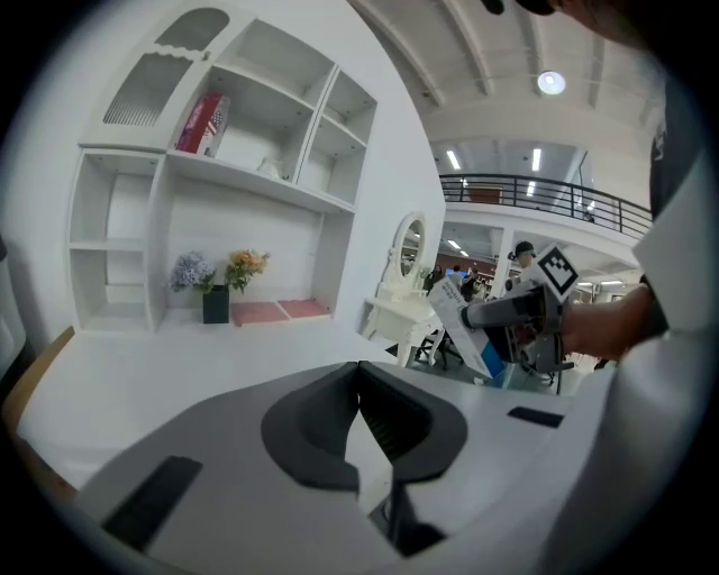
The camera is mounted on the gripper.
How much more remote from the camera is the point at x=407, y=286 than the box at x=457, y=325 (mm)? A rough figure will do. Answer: Approx. 1433 mm
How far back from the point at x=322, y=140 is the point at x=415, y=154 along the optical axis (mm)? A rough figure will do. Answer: Approx. 680 mm
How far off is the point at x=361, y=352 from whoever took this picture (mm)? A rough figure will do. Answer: Approx. 573 mm
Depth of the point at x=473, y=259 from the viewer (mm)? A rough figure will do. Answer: Approx. 4716 mm
